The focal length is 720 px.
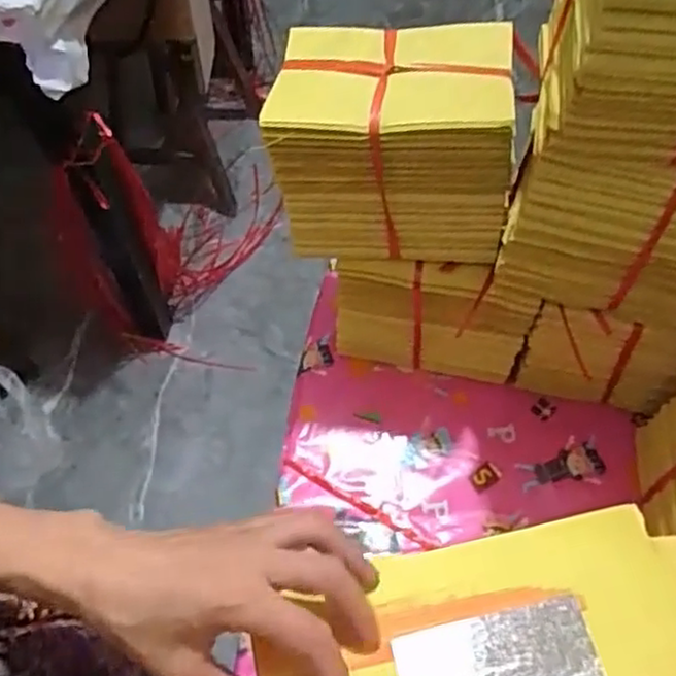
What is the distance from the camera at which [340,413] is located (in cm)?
66.8

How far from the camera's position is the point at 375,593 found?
39.3 centimetres

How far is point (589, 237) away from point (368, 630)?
0.954 ft

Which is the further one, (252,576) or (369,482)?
(369,482)

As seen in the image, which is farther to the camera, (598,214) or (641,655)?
(598,214)

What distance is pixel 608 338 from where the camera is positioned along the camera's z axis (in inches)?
22.64

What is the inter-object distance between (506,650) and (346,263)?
1.002 feet

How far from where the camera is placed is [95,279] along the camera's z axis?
159.3cm

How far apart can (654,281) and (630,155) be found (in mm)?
121

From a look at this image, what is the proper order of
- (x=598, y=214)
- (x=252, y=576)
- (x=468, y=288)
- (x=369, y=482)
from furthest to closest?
(x=369, y=482), (x=468, y=288), (x=598, y=214), (x=252, y=576)

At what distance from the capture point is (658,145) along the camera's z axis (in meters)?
0.41

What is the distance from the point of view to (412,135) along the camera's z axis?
0.46 metres

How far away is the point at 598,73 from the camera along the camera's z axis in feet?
1.23

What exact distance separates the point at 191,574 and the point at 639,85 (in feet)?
1.11

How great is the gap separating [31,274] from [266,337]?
1.952ft

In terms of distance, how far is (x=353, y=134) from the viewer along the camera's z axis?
1.523ft

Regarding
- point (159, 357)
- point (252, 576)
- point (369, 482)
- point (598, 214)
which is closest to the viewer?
point (252, 576)

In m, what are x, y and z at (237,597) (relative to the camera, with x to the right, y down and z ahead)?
(-0.047, 0.121, 0.341)

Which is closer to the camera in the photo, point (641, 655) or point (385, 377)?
point (641, 655)

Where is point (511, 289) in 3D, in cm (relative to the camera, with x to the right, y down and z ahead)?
(13.2, -3.8, 55.5)

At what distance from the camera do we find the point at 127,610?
342mm

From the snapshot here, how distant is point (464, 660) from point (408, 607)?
3.7 cm

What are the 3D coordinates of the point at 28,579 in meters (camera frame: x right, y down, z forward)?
(-0.147, 0.115, 0.344)
